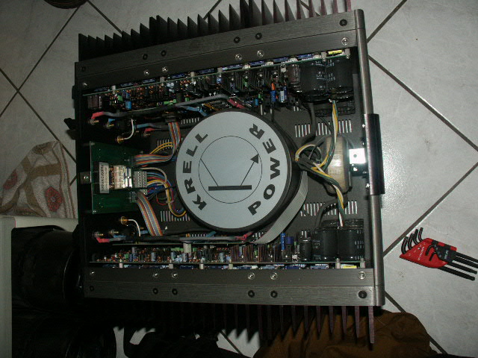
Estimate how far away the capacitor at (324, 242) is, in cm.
54.0
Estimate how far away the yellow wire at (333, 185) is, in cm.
59.7
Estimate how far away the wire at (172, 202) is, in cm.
74.3
